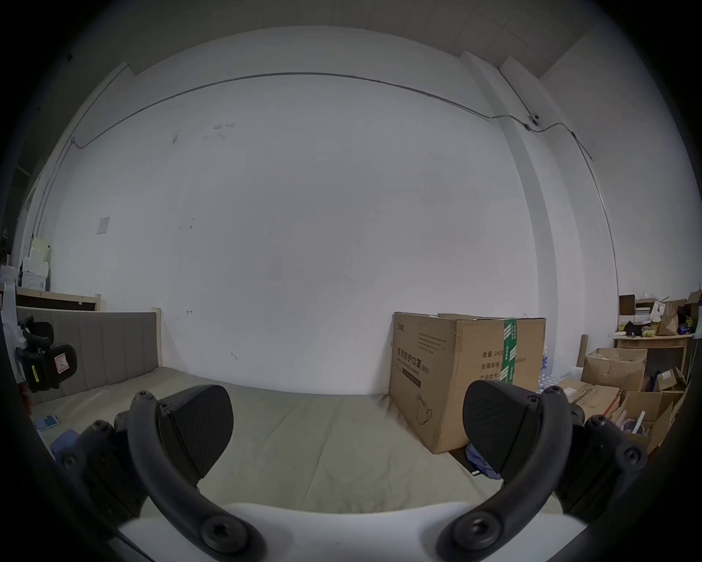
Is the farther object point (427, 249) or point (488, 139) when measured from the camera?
point (488, 139)

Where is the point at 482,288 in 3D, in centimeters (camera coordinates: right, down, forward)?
(93.0, 5.1, 128.9)

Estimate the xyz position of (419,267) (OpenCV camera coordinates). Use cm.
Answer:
(41.9, -8.9, 123.7)

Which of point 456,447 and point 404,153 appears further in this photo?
point 404,153

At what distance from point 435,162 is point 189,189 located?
1836 millimetres

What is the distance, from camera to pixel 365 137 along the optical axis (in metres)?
1.303

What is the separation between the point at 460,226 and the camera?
4.306ft

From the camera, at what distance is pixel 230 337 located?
1.049 meters

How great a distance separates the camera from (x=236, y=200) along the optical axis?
113.7 cm

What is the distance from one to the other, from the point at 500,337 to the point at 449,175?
4.223ft

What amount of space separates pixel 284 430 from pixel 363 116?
2.051 metres

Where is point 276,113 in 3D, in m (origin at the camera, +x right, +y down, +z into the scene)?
(-0.602, -1.357, 1.246)

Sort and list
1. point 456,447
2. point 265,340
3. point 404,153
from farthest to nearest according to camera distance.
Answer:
point 404,153 > point 265,340 > point 456,447

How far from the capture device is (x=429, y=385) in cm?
67.9

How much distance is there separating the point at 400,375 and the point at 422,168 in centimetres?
138.2

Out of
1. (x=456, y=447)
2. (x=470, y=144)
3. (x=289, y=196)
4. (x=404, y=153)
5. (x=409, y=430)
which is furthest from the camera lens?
(x=470, y=144)

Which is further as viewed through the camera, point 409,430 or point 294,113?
point 294,113

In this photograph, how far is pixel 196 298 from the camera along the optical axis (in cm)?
104.2

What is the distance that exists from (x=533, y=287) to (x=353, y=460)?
6.298 ft

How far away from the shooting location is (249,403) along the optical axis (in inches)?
32.05

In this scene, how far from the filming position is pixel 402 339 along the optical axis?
3.345 feet

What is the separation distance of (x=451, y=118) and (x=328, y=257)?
6.126ft

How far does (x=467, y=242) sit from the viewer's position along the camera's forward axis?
4.285ft
